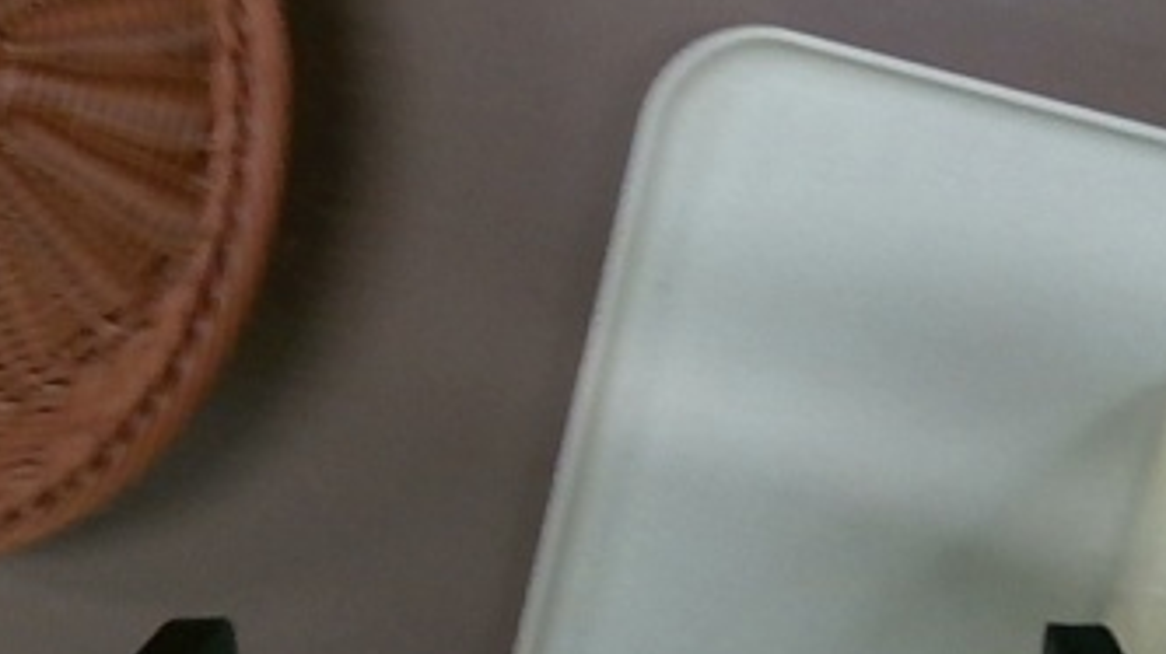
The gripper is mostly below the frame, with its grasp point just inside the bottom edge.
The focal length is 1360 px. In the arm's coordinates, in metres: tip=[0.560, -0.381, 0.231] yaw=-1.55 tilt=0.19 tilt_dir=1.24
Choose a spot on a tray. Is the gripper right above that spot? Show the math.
Tray: at (908, 302)
Going straight down, the gripper lands at: (843, 310)
Gap right in the image ≈ 0.018 m
Gap up in the image ≈ 0.003 m
Image right, in the arm's axes = (cos(yaw), sin(yaw)) = (cos(-1.55), sin(-1.55)) = (0.021, -1.000)
Image up, in the arm's axes = (-sin(yaw), cos(yaw)) = (1.000, 0.021)
Move = gap right × image right + gap up × image up = 0.018 × (0.021, -1.000) + 0.003 × (1.000, 0.021) = (0.003, -0.018) m
Goal = tip + move = (0.560, -0.381) + (0.003, -0.018) = (0.563, -0.399) m
Length of the move = √(0.003² + (-0.018)²) = 0.018 m
Lined up (within 0.02 m)? 0.018 < 0.02, so yes
